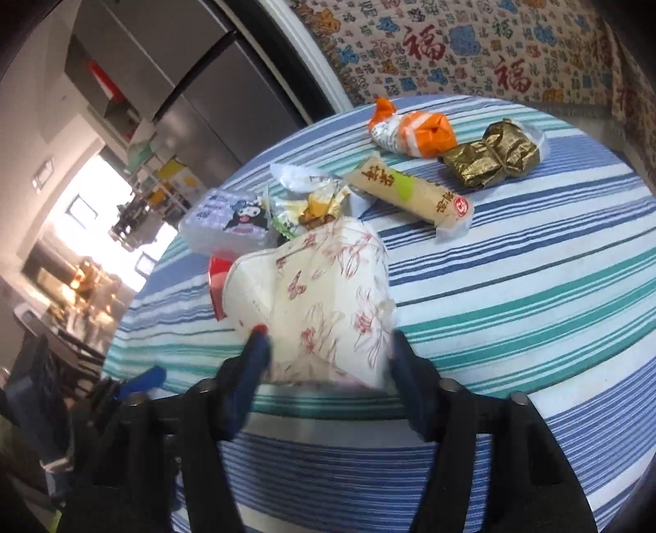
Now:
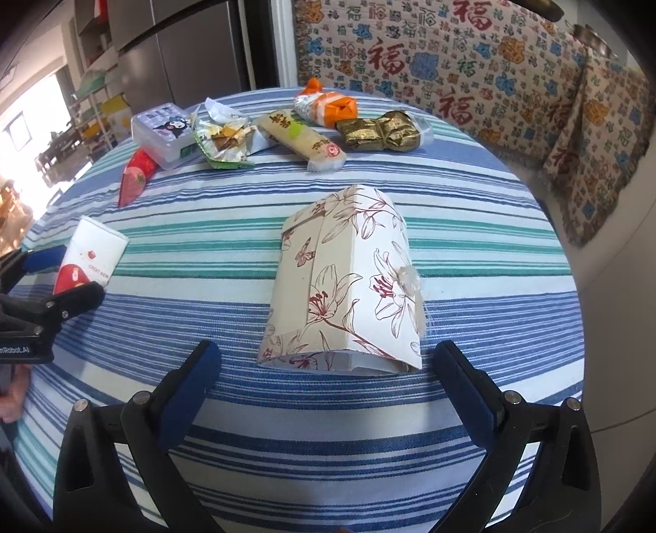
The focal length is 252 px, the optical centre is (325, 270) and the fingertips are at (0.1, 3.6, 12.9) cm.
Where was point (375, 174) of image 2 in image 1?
[512, 222]
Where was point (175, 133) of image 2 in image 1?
[259, 224]
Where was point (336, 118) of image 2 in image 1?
[433, 145]
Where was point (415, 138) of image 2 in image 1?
[535, 155]
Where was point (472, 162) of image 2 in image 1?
[590, 163]
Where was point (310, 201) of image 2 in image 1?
[456, 288]
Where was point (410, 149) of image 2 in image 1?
[532, 169]
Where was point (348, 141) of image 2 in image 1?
[467, 181]
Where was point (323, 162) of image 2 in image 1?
[455, 226]
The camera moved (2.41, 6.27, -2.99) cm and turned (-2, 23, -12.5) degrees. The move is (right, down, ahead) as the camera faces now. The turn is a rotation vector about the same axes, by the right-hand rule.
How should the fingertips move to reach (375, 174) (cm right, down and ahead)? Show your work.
In image 1: (512, 222)
Lens distortion: too large to triangulate
Estimated depth ≈ 19.1 cm
Right of the camera ≈ 4.0 cm
Down from the camera ≈ -7.8 cm
Offset = (right, down, depth) - fingertips = (4.0, -7.8, 19.1) - (0.1, 3.6, 12.9) = (3.9, -11.4, 6.2) cm
Would the fingertips close on that exact spot? no
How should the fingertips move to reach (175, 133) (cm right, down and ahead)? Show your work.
In image 1: (259, 224)
Lens distortion: too large to triangulate
Estimated depth ≈ 18.5 cm
Right of the camera ≈ -14.4 cm
Down from the camera ≈ -13.3 cm
Offset = (right, down, depth) - fingertips = (-14.4, -13.3, 18.5) - (0.1, 3.6, 12.9) = (-14.5, -16.9, 5.6) cm
Would the fingertips close on that exact spot? no
